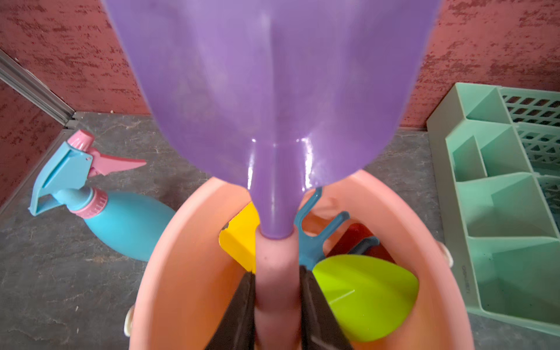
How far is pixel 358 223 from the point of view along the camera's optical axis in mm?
198

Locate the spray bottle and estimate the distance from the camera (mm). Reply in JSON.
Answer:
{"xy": [127, 224], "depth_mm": 244}

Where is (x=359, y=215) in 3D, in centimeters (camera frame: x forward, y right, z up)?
(18.8, 8.0, -3.9)

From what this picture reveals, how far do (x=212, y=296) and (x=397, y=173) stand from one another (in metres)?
0.356

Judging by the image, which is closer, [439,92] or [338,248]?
[338,248]

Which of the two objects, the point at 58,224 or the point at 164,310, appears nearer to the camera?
the point at 164,310

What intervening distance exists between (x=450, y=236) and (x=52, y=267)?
642 mm

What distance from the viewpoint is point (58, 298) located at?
1.002 feet

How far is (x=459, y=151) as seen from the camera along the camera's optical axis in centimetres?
34.3

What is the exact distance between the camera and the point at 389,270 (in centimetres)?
15.8

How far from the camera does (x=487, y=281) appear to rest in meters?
0.276

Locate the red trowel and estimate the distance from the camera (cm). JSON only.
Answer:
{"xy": [358, 239], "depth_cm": 19.9}

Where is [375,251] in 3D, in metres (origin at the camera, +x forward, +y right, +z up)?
(0.185, 0.093, -0.070)

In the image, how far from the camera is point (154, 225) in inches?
10.79

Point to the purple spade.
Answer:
[272, 75]

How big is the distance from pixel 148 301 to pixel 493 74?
1.776 ft

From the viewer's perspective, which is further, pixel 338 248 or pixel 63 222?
pixel 63 222

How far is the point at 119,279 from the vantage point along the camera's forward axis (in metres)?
0.313

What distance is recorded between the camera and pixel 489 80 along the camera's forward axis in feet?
1.099

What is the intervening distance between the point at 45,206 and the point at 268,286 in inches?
9.86
